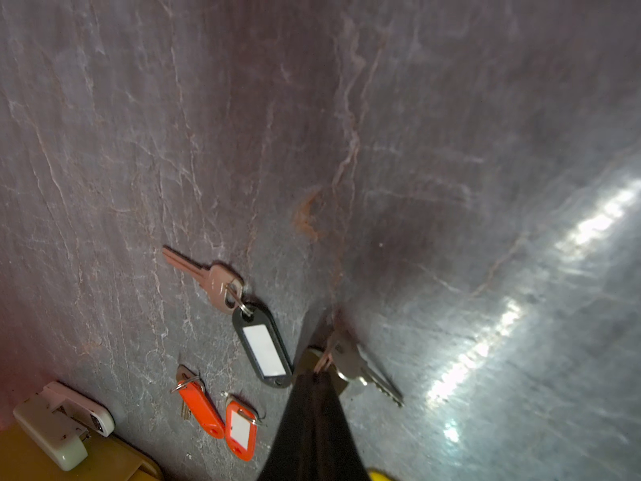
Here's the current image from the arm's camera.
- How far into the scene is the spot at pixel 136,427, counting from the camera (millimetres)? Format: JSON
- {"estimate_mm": 247}
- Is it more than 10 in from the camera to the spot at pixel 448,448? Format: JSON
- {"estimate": false}
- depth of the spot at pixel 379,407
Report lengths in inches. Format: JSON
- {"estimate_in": 4.9}
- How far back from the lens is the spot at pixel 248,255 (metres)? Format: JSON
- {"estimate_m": 0.123}
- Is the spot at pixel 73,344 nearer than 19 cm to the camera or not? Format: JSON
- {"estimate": false}
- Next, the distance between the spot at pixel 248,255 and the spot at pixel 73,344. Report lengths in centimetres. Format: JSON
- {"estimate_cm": 24.0}
